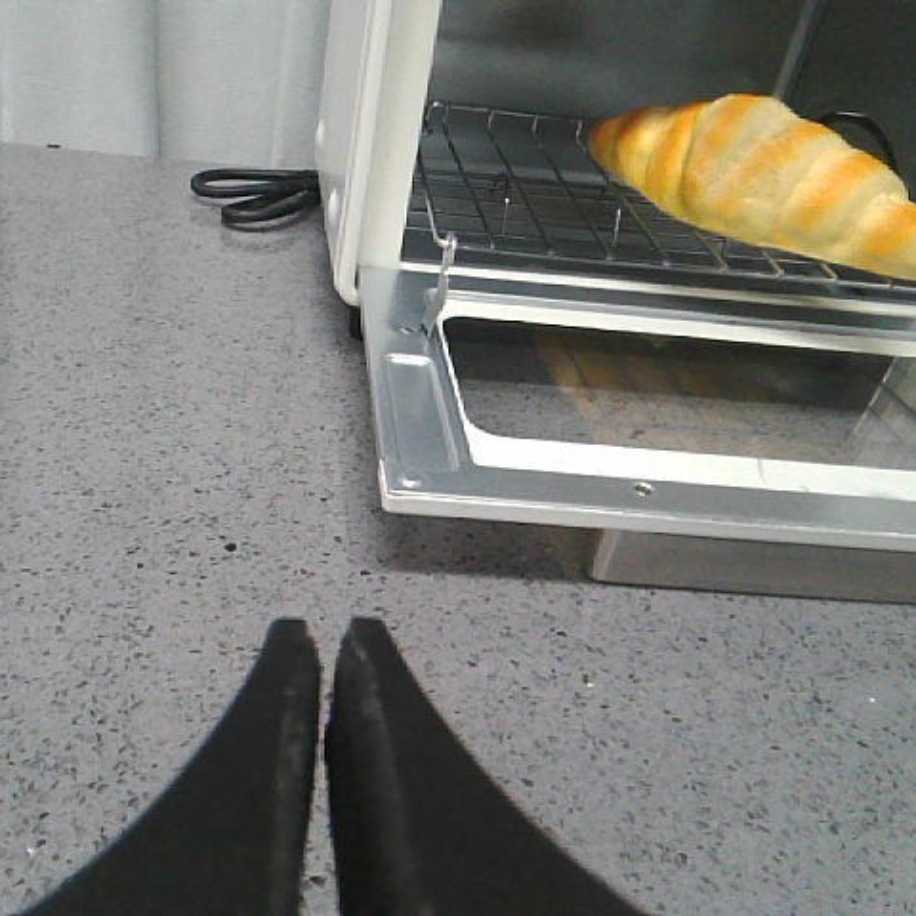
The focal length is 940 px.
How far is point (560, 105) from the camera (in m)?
0.566
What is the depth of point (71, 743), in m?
0.239
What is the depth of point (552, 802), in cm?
24.0
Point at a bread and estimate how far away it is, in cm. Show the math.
Pixel: (752, 172)
Endpoints: (754, 242), (791, 112)
Size in the image = √((791 - 754)² + (242 - 112)²) = 135 px
True size ≈ 5.2 cm
Distance = focal length · true size / size in the image = 940 · 5.2 / 135 = 36.2 cm
